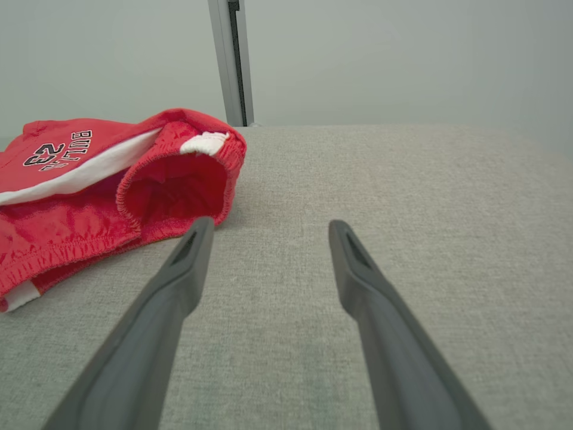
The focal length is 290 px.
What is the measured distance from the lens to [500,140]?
33.6 centimetres

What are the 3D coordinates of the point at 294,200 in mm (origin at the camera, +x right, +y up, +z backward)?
(6, 12, -239)

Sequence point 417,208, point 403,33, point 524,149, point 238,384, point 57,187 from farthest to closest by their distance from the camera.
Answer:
point 403,33
point 524,149
point 417,208
point 57,187
point 238,384

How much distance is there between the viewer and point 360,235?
0.209m

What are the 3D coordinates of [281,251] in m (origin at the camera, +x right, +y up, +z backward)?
(-0.004, -0.024, -0.196)

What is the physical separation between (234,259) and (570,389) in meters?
0.186

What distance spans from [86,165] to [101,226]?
41 millimetres

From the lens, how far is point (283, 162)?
0.290m

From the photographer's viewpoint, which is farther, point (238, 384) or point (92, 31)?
point (92, 31)

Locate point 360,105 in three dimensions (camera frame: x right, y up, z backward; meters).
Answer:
(0.157, 0.236, -0.625)

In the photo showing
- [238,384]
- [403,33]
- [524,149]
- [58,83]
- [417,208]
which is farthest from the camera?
[58,83]

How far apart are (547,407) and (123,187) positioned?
0.804ft

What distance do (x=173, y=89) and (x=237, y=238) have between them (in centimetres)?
54.7

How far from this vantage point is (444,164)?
0.937 feet

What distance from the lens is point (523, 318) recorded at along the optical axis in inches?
6.39

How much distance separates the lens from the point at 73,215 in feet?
0.617

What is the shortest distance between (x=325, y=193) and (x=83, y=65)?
65.6 cm

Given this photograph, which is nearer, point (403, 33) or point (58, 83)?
point (403, 33)

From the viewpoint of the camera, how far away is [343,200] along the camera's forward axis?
0.238 metres

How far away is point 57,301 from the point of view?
0.167 m

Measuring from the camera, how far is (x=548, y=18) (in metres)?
0.499

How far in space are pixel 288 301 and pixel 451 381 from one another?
0.117m

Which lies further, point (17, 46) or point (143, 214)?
point (17, 46)
